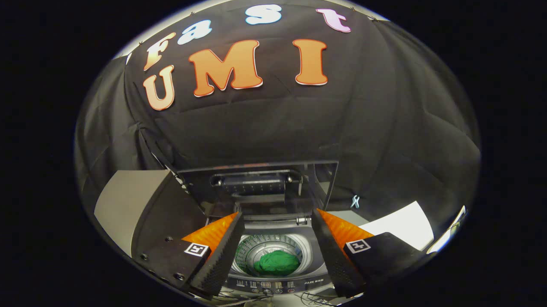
Would you say pixel (310, 89) or the small pale clip @ (355, 201) is farther from the camera?
Answer:
The small pale clip @ (355, 201).
Could you estimate how far pixel (241, 87) is from the camera, in cm?
Answer:
Approx. 63.3 centimeters.
If I'm looking through this camera, how far away is pixel (317, 174), in cm?
Answer:
Approx. 29.9 centimeters.
